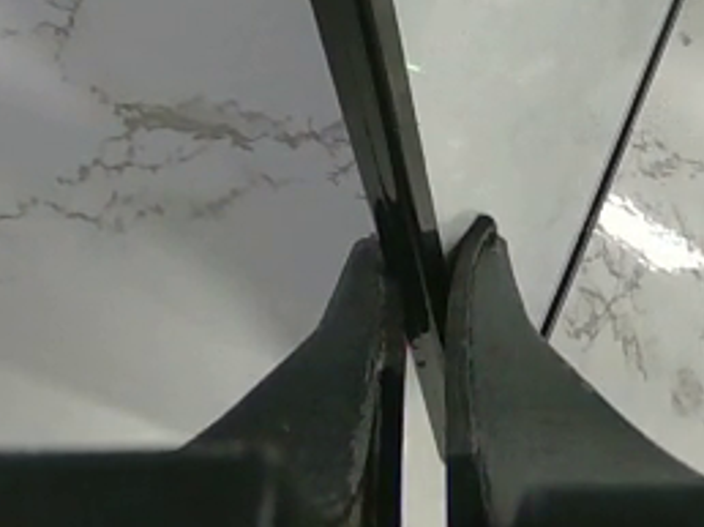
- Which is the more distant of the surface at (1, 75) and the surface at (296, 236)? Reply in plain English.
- As for the surface at (1, 75) and the surface at (296, 236), the farther away is the surface at (296, 236).
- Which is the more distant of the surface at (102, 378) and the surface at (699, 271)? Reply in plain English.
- As for the surface at (102, 378) and the surface at (699, 271), the farther away is the surface at (699, 271).
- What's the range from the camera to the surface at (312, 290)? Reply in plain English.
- In camera coordinates, the surface at (312, 290) has a depth of 21.4 centimeters.
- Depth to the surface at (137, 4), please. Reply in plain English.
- Along the camera's viewing axis, the surface at (137, 4) is 19.7 centimeters out.
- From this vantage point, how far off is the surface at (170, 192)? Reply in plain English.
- The surface at (170, 192) is at a depth of 19.8 centimeters.
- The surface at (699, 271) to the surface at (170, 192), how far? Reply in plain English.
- In the real scene, the surface at (699, 271) and the surface at (170, 192) are separated by 15.5 centimeters, point to point.
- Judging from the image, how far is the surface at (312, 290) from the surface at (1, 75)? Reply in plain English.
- The distance of the surface at (312, 290) from the surface at (1, 75) is about 7.1 centimeters.
